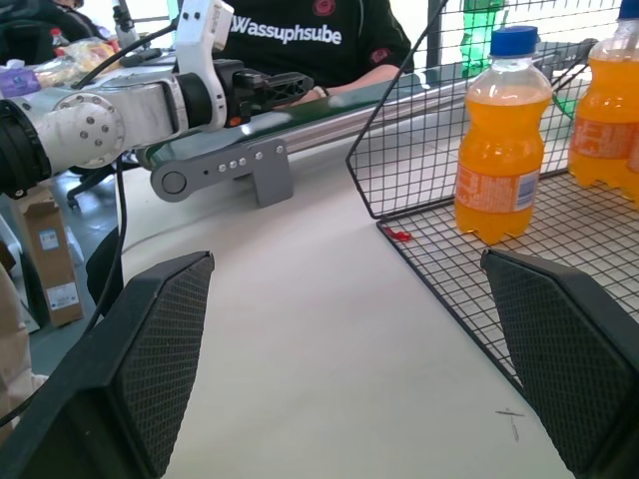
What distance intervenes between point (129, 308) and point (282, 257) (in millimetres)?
282

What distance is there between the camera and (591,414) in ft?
0.208

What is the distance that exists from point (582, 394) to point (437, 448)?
0.502 feet

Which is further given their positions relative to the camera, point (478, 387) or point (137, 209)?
point (137, 209)

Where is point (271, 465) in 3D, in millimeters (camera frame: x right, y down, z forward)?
(-23, 115, 199)

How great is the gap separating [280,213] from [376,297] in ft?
0.546

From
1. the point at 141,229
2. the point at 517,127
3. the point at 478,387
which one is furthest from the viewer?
the point at 141,229

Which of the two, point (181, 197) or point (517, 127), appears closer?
point (517, 127)

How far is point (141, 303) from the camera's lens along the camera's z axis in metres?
0.068

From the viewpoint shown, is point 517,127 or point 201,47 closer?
point 517,127

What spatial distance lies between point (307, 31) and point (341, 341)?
0.726m

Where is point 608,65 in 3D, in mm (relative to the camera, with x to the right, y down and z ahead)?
(246, -147, 330)

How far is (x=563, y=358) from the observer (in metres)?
0.069

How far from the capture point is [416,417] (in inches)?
8.30

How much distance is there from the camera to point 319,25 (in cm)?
79.8

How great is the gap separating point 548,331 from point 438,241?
0.272 m

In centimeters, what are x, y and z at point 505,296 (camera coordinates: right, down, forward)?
(4.4, 1.3, 9.0)

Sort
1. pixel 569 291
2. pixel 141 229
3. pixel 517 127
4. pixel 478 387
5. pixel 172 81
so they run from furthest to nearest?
pixel 141 229
pixel 172 81
pixel 517 127
pixel 478 387
pixel 569 291

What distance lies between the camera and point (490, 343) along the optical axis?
9.53 inches

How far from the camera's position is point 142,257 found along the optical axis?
37.7cm

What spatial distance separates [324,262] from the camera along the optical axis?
0.335 m

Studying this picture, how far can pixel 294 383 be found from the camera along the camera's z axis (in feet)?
0.782

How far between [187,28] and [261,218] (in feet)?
0.618
